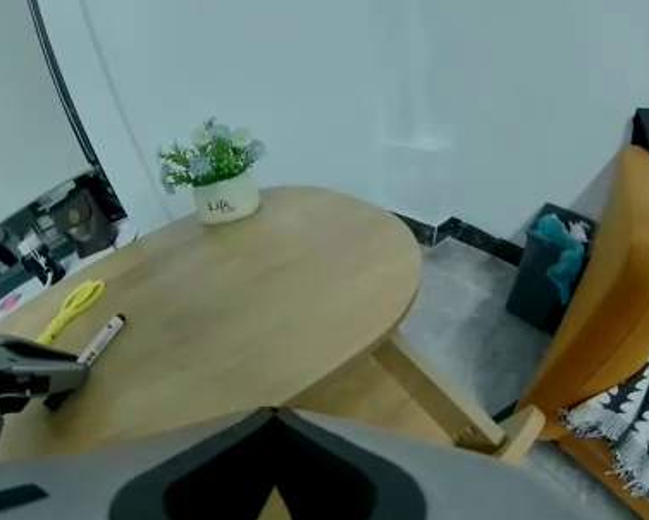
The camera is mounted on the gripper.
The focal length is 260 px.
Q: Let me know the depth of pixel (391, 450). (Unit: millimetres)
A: approximately 71 millimetres
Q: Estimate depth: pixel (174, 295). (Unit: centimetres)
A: approximately 30.8 centimetres
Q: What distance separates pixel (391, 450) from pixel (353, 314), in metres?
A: approximately 0.183 metres
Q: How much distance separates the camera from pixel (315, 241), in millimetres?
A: approximately 368 millimetres
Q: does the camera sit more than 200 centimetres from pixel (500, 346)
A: no
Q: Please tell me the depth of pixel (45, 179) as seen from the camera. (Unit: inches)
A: approximately 18.3 inches
